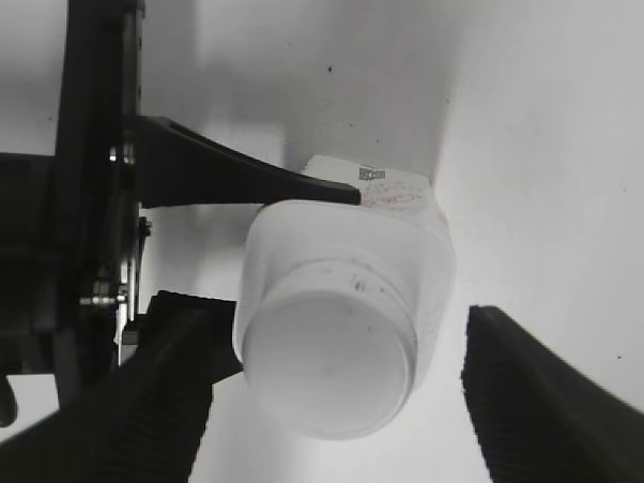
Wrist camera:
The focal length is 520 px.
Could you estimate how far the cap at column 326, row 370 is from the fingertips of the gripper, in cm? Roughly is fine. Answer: 1cm.
